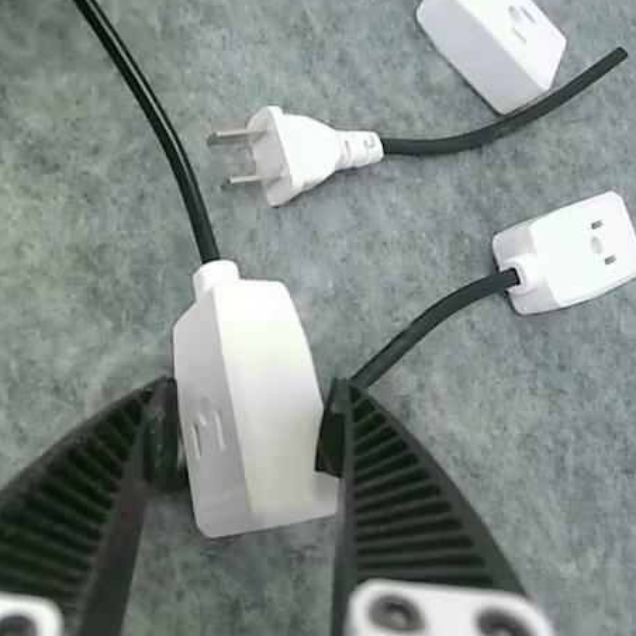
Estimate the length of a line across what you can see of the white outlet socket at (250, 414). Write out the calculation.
True size ≈ 5.4 cm
Endpoints: (227, 261), (268, 528)
Size in pixels = √((268 - 227)² + (528 - 261)²) = 270 px
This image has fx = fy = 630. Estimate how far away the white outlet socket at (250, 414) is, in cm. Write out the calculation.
Depth = focal length · true size / size in pixels = 630 · 5.4 / 270 = 12.6 cm
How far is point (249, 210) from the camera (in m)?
0.166
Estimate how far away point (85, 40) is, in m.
0.156
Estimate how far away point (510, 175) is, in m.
0.224
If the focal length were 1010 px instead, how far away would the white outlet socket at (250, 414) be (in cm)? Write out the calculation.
Depth = focal length · true size / size in pixels = 1010 · 5.4 / 270 = 20.2 cm
